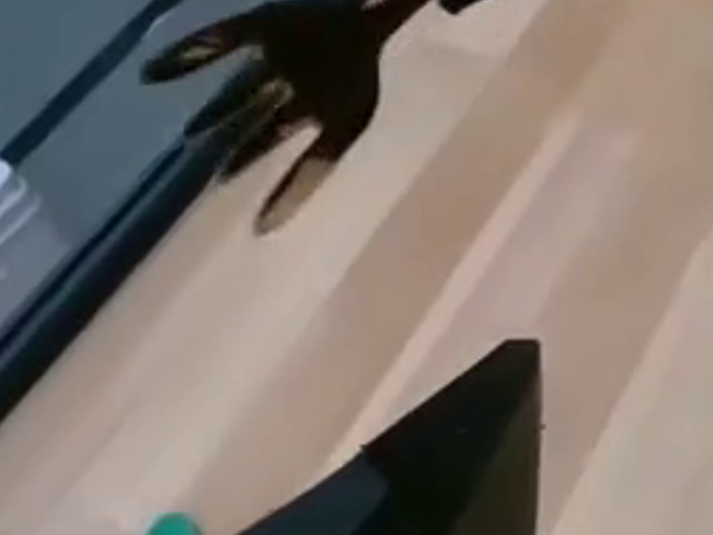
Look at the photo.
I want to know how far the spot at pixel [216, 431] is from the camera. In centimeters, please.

The spot at pixel [216, 431] sits about 40.6 cm away.

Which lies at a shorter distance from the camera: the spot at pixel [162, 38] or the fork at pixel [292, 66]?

The fork at pixel [292, 66] sits closer.

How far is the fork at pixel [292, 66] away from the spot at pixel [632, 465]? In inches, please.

About 10.3 in apart.

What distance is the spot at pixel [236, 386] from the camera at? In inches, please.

Roughly 16.4 in.

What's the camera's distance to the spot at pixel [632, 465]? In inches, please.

13.3 in or so.

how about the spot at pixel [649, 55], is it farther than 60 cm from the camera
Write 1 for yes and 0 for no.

0

